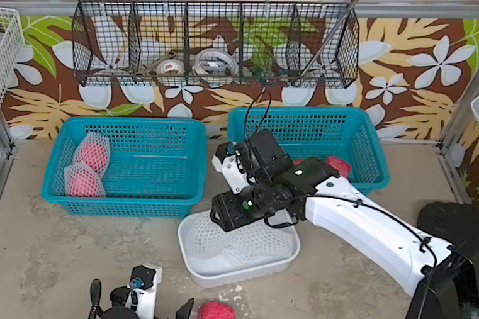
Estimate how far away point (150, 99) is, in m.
1.17
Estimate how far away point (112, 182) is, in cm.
114.1
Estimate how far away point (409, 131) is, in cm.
124.4
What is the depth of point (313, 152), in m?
1.21
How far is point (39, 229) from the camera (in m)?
1.07
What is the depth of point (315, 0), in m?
0.95
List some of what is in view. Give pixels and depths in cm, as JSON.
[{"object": "silver object in wire basket", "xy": [216, 63], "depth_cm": 98.9}, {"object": "tape roll in wire basket", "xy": [166, 67], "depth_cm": 97.9}]
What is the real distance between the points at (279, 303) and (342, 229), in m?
0.41
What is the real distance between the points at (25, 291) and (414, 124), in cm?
104.7
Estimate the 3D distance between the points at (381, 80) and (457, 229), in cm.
39.2
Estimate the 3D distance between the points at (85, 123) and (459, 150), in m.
0.98
